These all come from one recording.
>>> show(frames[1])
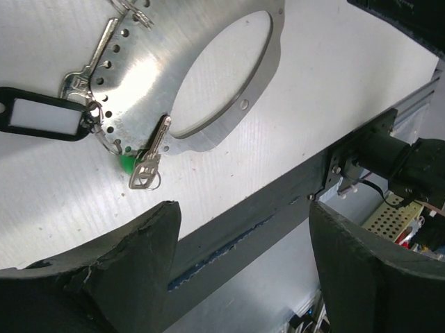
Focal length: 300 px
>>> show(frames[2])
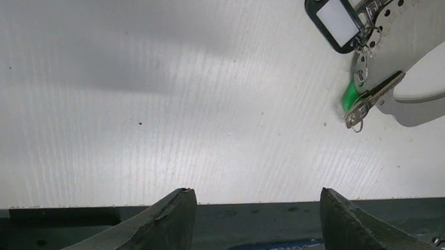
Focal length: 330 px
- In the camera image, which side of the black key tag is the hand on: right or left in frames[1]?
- Right
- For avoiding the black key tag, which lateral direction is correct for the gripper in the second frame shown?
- Left
